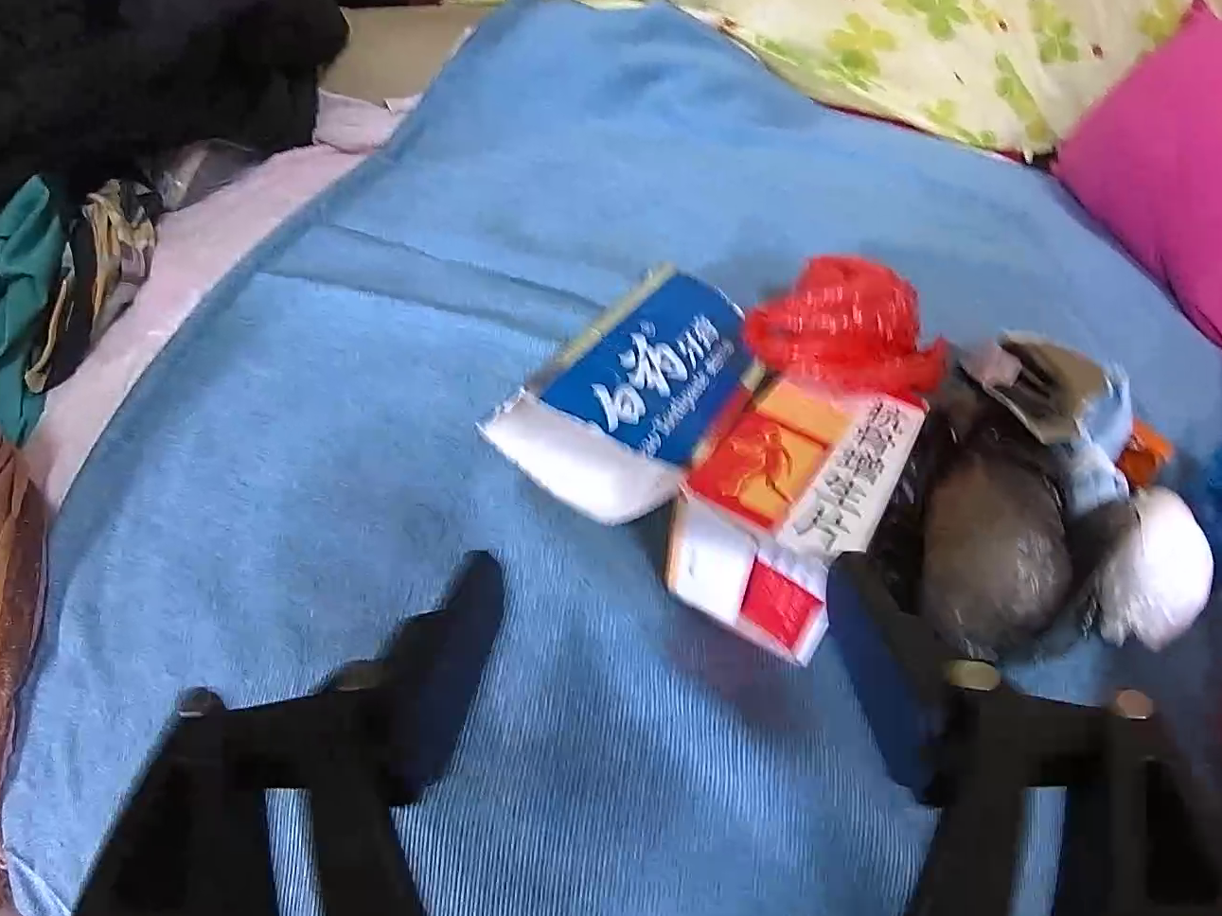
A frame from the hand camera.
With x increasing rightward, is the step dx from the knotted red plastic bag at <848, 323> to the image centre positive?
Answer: no
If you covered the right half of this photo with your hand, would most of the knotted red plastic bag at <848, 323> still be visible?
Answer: no
